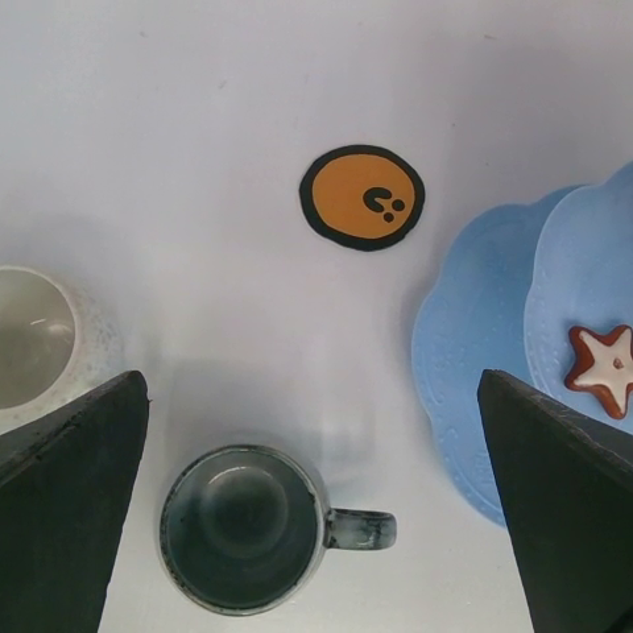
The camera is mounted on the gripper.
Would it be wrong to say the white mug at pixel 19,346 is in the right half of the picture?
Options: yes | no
yes
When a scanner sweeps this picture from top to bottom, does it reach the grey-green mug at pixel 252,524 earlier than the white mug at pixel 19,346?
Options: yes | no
no
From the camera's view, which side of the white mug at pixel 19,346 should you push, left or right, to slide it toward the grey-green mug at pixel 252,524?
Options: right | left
left
